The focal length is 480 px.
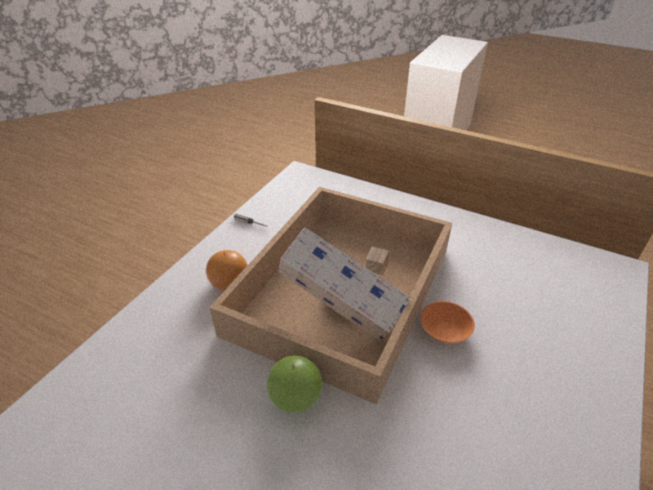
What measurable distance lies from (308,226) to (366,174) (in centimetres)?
40.1

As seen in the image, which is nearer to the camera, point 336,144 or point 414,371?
point 414,371

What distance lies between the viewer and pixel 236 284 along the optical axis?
825 mm

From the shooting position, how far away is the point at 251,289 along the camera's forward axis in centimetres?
87.8

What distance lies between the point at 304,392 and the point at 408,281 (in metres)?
0.35

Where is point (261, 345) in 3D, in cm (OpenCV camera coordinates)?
(-10.6, 16.5, 78.3)

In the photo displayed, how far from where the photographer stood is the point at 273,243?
0.91 metres

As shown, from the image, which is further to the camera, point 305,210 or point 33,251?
point 33,251

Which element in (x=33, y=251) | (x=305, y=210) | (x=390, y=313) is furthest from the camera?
(x=33, y=251)

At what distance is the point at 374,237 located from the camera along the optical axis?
103.6 cm

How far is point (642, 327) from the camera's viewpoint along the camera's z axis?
2.788ft

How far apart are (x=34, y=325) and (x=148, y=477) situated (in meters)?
1.43

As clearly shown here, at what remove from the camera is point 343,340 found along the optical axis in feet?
2.70

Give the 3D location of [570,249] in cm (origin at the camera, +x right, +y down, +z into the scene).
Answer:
(51.6, 0.9, 101.0)

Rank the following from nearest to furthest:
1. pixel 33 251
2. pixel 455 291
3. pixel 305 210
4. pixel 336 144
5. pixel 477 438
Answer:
pixel 477 438 → pixel 455 291 → pixel 305 210 → pixel 336 144 → pixel 33 251

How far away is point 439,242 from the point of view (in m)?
0.91

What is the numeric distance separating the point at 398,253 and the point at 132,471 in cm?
61.3

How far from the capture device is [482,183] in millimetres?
1207

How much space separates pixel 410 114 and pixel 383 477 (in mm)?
2280

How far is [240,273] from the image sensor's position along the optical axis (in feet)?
2.77

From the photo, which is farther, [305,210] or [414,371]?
[305,210]

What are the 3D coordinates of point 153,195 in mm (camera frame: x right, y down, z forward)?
(-890, -253, 2449)

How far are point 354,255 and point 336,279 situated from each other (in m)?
0.21
